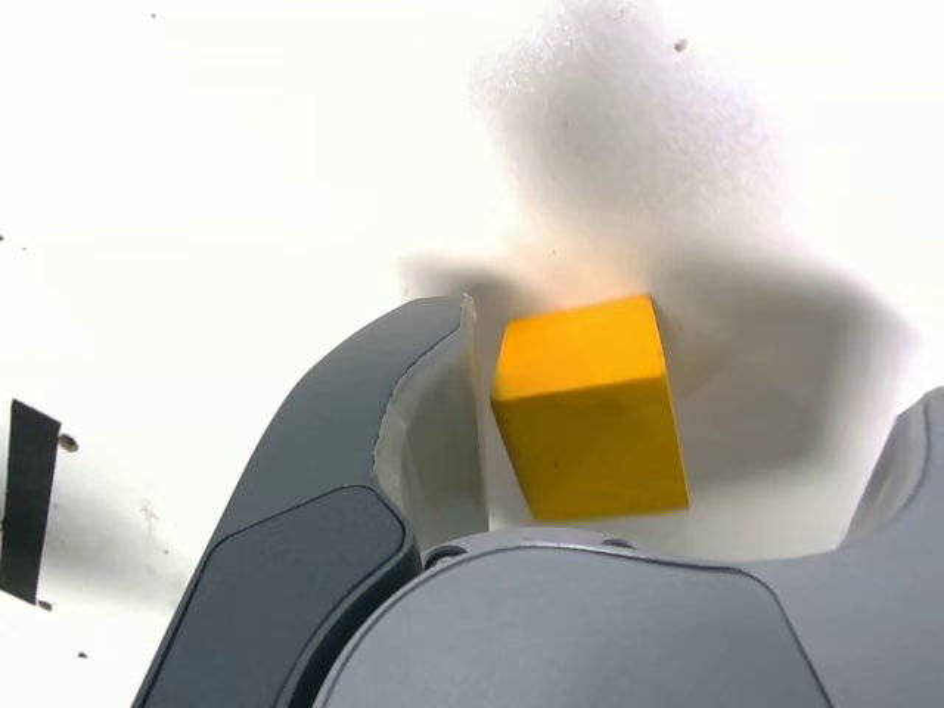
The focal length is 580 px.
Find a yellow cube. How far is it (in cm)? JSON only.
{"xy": [581, 398], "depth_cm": 12.3}
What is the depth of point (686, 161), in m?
0.136
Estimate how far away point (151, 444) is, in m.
0.221
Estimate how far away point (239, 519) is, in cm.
7.5
